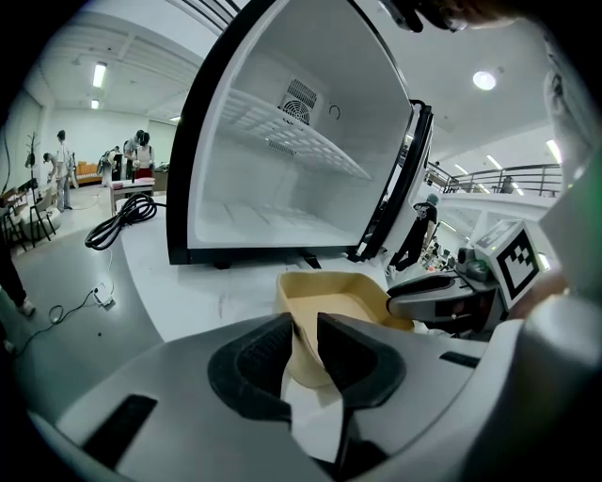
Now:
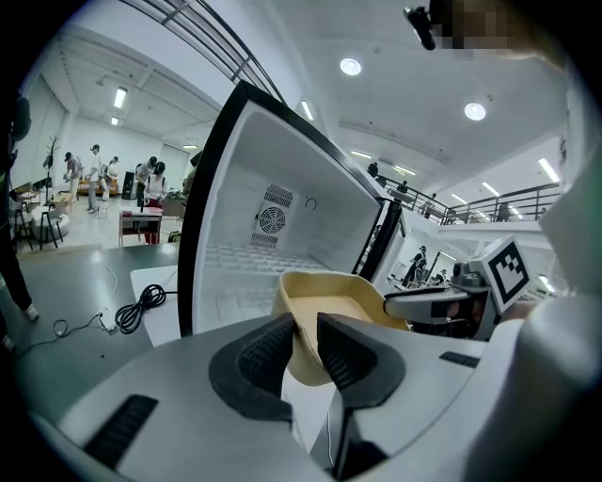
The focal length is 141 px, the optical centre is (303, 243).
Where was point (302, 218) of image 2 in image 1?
[326, 125]
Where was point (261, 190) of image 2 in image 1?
[285, 82]
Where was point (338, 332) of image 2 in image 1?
on the gripper
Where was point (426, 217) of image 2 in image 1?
[429, 184]
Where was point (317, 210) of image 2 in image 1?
[341, 121]
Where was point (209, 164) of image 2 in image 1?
moved
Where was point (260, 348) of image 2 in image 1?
on the gripper
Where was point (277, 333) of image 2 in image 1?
on the gripper
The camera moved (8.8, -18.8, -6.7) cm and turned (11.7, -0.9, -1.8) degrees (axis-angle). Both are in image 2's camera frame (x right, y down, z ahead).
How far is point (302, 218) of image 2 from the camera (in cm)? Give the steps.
Same point in image 1: (326, 125)
Lens distortion: too large to triangulate
Depth by eye ≈ 48.3 cm
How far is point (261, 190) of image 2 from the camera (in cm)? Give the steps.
Same point in image 1: (285, 82)
Lens distortion: too large to triangulate
Depth by eye ≈ 37.0 cm
